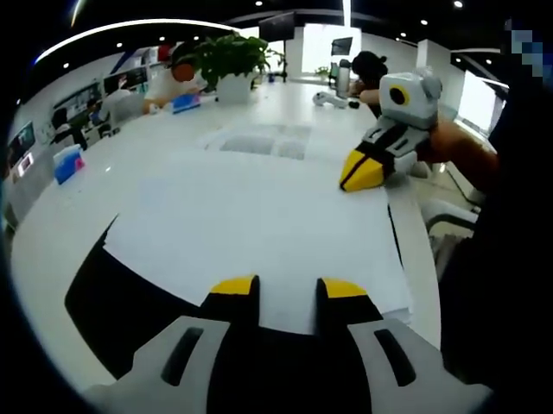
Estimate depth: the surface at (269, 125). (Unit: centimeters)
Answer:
approx. 36.8 cm
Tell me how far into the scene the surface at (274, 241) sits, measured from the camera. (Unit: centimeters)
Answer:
approx. 14.8 cm
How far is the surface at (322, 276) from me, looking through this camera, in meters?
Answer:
approx. 0.125 m
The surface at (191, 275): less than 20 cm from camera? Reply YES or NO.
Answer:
YES
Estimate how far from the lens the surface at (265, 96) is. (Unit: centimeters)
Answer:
approx. 78.5 cm
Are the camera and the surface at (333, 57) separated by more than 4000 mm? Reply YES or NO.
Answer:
NO
